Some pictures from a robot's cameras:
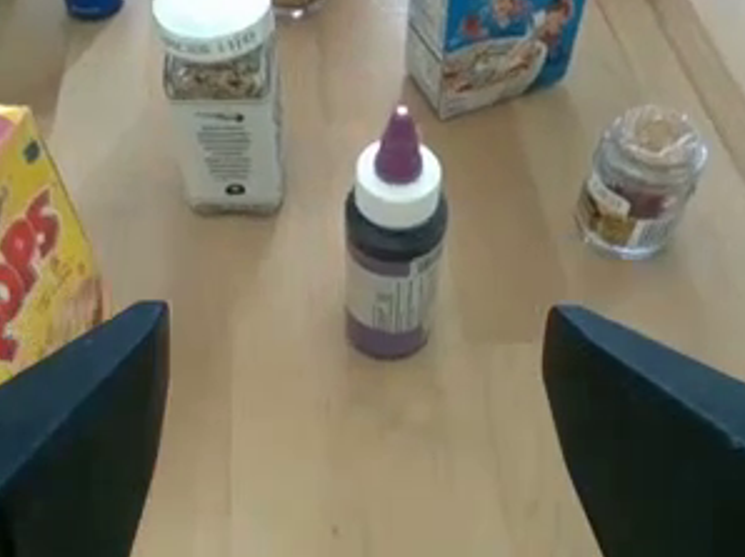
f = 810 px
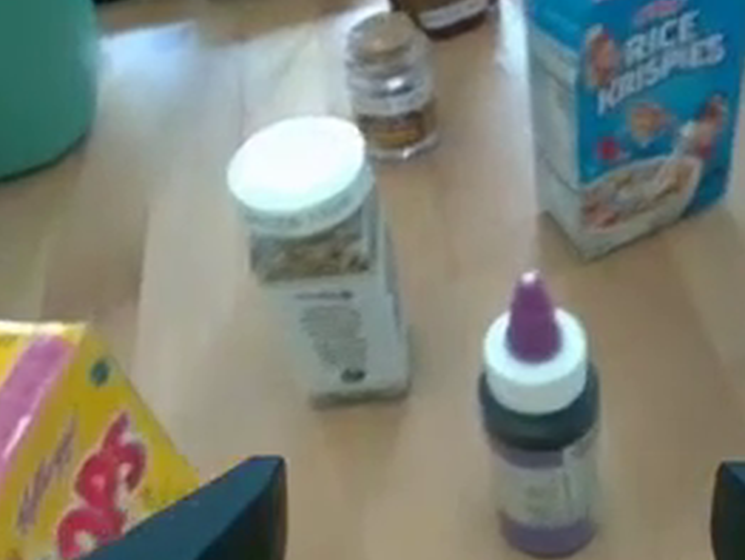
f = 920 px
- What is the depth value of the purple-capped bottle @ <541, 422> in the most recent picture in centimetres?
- 25.4 cm
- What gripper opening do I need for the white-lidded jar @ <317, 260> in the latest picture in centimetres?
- 4.6 cm
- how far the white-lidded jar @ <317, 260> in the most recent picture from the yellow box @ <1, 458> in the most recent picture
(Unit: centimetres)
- 12.0 cm
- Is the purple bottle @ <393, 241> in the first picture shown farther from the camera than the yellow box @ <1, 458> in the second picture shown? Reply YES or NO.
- YES
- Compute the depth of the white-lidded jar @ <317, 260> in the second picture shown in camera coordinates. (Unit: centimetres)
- 30.2 cm
